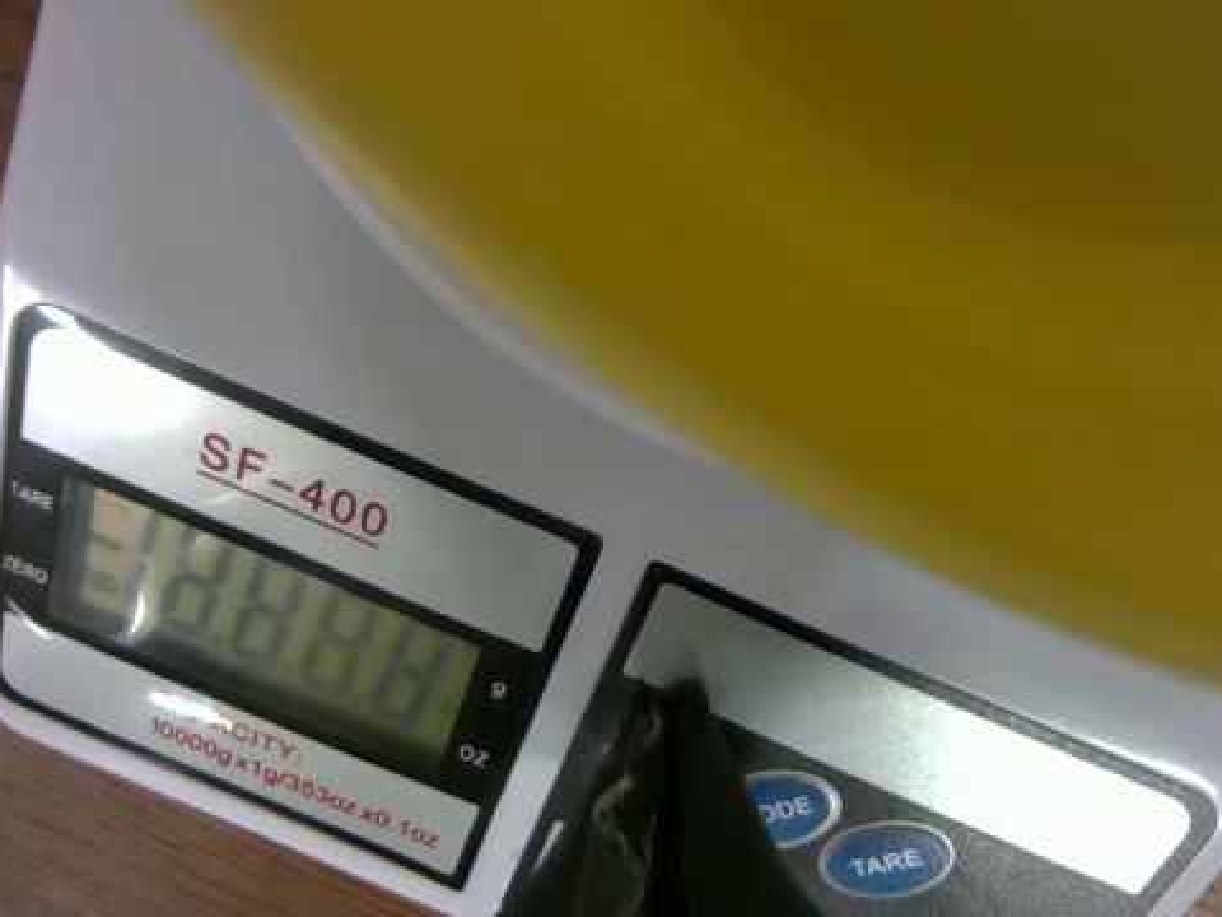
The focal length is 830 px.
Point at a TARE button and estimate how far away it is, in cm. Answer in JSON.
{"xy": [882, 862], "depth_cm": 9.7}
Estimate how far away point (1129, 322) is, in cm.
8.4
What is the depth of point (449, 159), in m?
0.077
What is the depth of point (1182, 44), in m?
0.085
